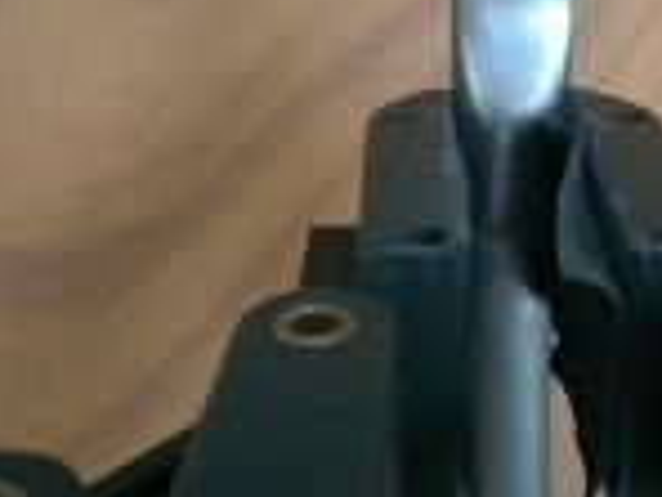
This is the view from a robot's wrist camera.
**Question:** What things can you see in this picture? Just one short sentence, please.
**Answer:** A dark gripper with holes in its parts and a shiny metal object between its jaws, above a wood-grain surface.

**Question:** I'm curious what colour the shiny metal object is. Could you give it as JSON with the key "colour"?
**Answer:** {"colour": "silver"}

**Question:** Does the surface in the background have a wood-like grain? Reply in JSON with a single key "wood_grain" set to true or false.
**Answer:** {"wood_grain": true}

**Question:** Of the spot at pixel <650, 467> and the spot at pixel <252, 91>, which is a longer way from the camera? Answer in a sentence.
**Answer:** When the spot at pixel <650, 467> and the spot at pixel <252, 91> are compared by camera distance, the farther is the spot at pixel <252, 91>.

